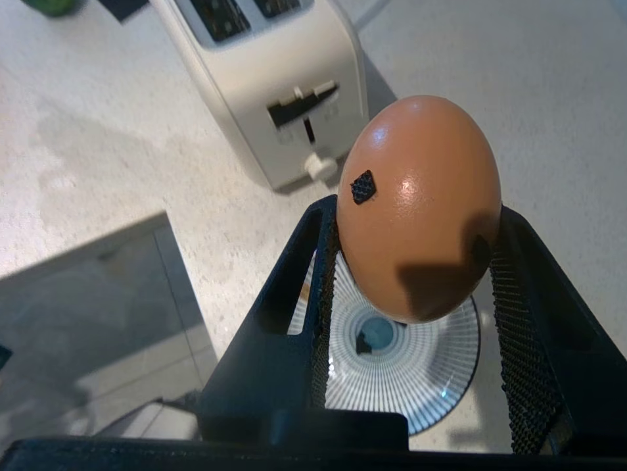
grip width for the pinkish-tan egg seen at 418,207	4 centimetres
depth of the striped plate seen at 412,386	37 centimetres
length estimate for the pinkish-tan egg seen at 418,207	6 centimetres
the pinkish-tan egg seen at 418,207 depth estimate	9 centimetres
